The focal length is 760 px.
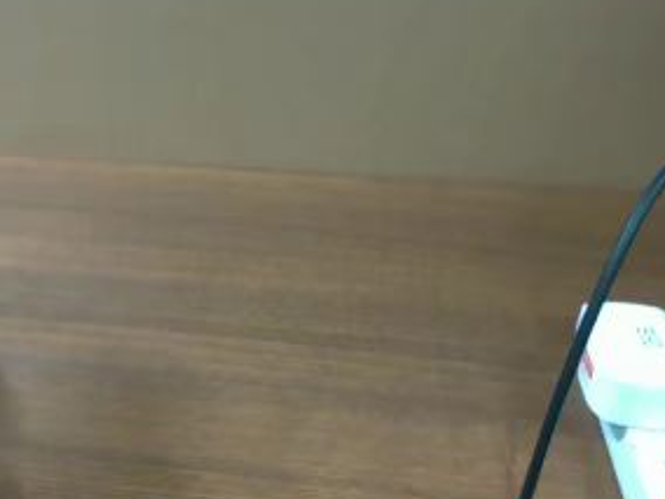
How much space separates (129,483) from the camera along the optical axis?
33.7 centimetres

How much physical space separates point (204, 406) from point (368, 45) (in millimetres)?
327

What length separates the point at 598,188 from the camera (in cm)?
63.3

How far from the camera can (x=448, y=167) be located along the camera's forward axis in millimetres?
637

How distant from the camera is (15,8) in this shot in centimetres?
58.8

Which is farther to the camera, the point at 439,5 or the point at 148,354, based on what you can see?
the point at 439,5

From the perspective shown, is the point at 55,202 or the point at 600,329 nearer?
the point at 600,329

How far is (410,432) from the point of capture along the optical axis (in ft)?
1.23

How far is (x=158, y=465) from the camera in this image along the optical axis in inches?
13.66

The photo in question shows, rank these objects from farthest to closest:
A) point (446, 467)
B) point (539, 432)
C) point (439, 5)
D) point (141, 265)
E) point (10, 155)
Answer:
point (10, 155) > point (439, 5) > point (141, 265) > point (539, 432) > point (446, 467)

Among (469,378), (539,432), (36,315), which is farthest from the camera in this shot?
(36,315)

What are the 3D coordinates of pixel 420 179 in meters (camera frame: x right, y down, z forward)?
(0.073, -0.059, 0.639)

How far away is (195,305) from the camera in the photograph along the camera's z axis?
46.0 centimetres

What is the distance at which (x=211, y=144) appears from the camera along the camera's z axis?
637mm

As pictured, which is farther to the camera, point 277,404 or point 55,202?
point 55,202

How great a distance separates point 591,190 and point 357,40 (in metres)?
0.23

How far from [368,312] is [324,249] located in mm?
80

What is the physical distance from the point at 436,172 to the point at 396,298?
19.5 cm

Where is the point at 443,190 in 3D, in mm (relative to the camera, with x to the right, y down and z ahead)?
(90, -48, 617)

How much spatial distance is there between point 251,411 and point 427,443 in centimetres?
8.7

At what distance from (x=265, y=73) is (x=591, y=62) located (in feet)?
0.84

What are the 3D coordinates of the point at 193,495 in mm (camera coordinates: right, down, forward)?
(-60, 106, 333)

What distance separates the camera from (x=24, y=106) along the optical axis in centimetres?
62.9
